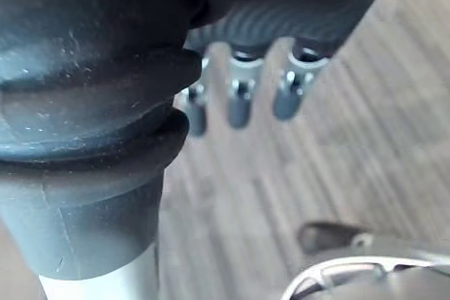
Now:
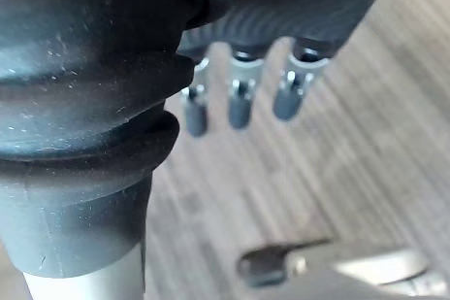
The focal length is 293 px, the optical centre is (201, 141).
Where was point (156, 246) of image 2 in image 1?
[166, 224]
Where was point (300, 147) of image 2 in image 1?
[316, 141]
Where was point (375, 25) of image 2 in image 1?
[408, 24]
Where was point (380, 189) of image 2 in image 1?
[394, 190]
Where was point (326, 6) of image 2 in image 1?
on the gripper
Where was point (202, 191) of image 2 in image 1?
[214, 176]
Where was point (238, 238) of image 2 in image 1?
[243, 225]
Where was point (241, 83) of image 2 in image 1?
on the gripper
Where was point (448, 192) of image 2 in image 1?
out of view
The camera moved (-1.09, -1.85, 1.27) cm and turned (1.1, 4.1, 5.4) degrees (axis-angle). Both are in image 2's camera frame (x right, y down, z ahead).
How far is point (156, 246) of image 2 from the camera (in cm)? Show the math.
Same point in image 1: (166, 224)
Lens distortion: small
With the camera's turn undone = (166, 224) rotated by (-1.1, -4.1, -5.4) degrees = (153, 235)
Shift in y = 235 - 246 = -11 px
Pixels from centre = 235 - 141 = 94 px
Depth = (focal length · move down - pixels from centre · move ahead) / shift = (293 · (-1.85) - 94 · 1.27) / (-11) = (-542.05 - 119.38) / (-11) = -661.43 / (-11) = 60.1 cm
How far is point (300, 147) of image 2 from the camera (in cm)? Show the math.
Same point in image 1: (316, 141)
Lens distortion: small
With the camera's turn undone = (316, 141) rotated by (-1.1, -4.1, -5.4) degrees = (292, 137)
Shift in y = 137 - 147 = -10 px
Pixels from centre = 137 - 141 = -4 px
Depth = (focal length · move down - pixels from centre · move ahead) / shift = (293 · (-1.85) - (-4) · 1.27) / (-10) = (-542.05 - (-5.08)) / (-10) = -536.97 / (-10) = 53.7 cm
